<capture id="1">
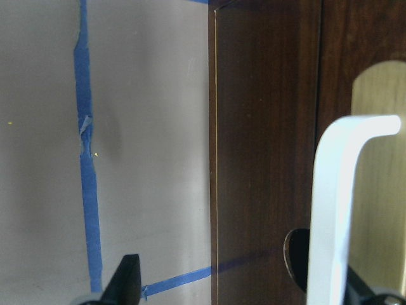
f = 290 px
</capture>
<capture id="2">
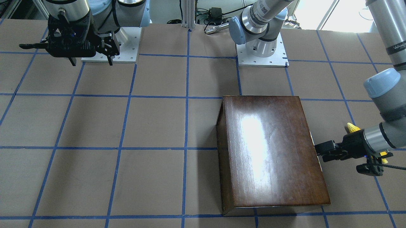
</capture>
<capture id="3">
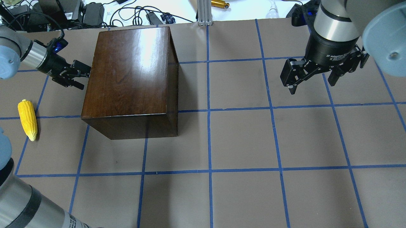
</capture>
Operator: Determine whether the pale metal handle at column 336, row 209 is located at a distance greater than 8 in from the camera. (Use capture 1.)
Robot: no
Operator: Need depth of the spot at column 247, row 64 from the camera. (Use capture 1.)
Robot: around 8.0 in
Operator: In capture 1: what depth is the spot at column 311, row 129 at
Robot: around 6.3 in
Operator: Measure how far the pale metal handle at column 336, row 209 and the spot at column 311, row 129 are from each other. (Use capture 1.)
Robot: around 2.5 in
